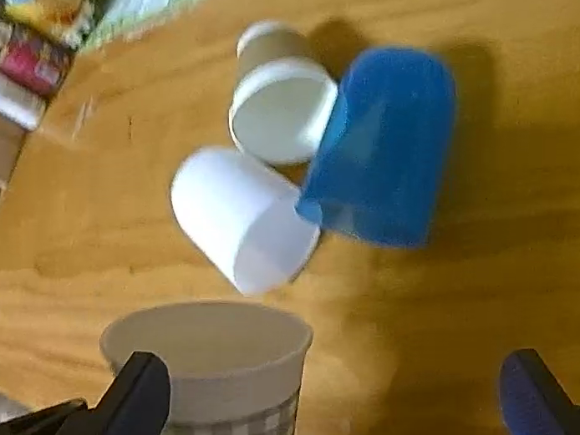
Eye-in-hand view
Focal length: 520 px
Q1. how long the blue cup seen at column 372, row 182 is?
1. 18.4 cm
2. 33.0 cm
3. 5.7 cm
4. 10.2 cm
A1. 4.

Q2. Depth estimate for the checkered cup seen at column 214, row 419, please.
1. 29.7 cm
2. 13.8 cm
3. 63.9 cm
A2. 2.

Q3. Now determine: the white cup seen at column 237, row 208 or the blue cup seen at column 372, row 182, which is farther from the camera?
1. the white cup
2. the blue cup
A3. 1.

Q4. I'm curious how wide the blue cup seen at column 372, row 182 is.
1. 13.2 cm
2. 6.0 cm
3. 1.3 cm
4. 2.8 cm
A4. 2.

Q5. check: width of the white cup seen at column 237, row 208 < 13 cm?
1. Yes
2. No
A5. 1.

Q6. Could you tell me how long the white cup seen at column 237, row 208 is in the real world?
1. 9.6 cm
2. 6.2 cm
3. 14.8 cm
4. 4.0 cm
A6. 1.

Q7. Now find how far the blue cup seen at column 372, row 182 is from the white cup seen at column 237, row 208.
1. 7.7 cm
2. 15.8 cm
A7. 1.

